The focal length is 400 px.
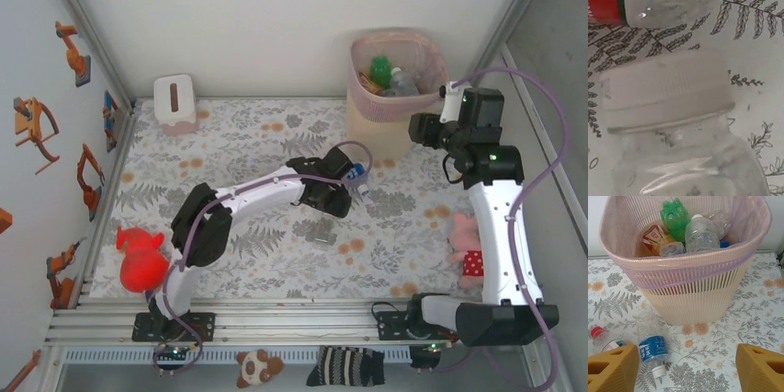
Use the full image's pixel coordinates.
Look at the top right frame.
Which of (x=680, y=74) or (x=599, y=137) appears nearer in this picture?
(x=680, y=74)

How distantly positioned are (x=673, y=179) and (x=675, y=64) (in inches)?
2.57

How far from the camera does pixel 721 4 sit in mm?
161

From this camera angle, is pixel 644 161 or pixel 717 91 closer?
pixel 717 91

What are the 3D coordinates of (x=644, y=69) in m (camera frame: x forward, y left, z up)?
(0.108, 0.011, 0.008)

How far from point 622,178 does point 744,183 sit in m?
0.05

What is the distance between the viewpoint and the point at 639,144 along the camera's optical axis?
0.16 m

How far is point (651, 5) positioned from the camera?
103 millimetres

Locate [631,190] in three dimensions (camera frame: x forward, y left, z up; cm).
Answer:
(16.0, 2.2, -3.7)

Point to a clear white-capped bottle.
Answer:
(676,166)

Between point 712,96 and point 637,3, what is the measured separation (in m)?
0.03

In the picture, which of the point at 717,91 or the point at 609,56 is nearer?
the point at 717,91

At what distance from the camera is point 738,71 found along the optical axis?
0.16 meters

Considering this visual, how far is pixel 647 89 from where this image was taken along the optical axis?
0.11 metres

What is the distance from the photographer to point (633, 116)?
110 mm

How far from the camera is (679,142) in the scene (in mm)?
156

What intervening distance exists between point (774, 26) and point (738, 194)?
0.07 m

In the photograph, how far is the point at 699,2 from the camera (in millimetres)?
110
